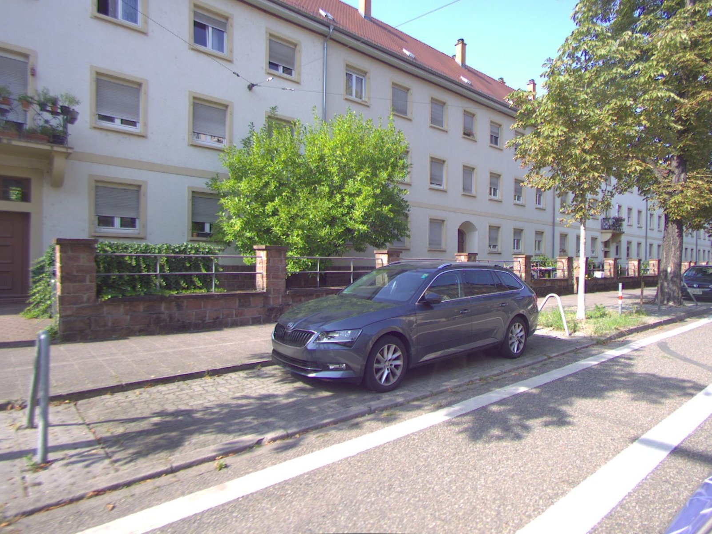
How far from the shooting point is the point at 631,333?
9.54 m

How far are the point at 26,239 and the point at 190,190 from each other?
14.8 ft

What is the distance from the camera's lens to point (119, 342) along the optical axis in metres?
7.10

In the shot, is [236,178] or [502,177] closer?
[236,178]

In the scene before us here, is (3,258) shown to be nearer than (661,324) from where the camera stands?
No

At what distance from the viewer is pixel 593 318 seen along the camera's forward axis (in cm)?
1029

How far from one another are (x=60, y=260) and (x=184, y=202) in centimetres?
754

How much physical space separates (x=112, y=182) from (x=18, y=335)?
6.82m

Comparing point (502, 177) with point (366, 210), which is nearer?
point (366, 210)

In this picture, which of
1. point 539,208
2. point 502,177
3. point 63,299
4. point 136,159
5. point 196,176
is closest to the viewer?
point 63,299

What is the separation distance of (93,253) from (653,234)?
5061 centimetres

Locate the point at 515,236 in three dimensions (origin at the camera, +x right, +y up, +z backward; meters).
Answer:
(10.07, 1.87, -27.55)

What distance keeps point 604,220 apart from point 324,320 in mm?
37557

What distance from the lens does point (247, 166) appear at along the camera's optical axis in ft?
41.3

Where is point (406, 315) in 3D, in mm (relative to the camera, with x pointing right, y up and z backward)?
(623, -575, -5447)

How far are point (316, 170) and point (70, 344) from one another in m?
9.37

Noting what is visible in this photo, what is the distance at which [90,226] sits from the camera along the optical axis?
41.4ft

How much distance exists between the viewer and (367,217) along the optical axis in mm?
13730

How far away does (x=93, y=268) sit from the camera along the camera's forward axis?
25.5 feet

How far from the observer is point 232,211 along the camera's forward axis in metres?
12.3

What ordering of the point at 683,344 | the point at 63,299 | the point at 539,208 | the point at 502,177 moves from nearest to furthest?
the point at 63,299 < the point at 683,344 < the point at 502,177 < the point at 539,208

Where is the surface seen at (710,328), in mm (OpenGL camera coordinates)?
(8155, -1357, -10008)

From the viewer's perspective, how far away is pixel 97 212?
12853mm
